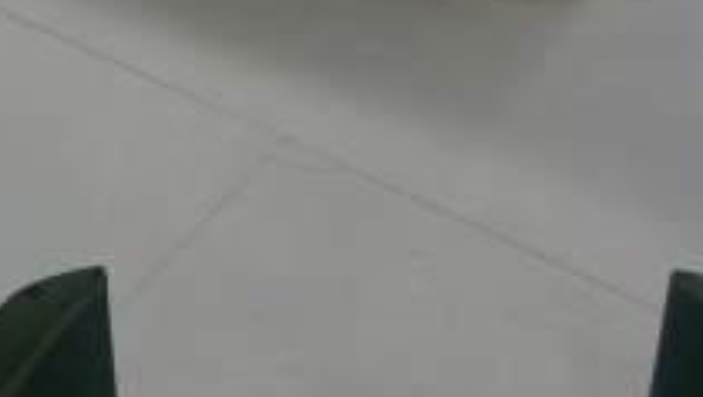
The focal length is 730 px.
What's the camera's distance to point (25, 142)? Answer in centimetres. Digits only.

17

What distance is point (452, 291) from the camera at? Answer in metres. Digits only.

0.15

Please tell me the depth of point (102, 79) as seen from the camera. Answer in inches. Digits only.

7

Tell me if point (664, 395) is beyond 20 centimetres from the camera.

No

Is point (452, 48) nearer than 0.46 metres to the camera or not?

Yes

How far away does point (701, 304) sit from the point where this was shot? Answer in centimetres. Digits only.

8

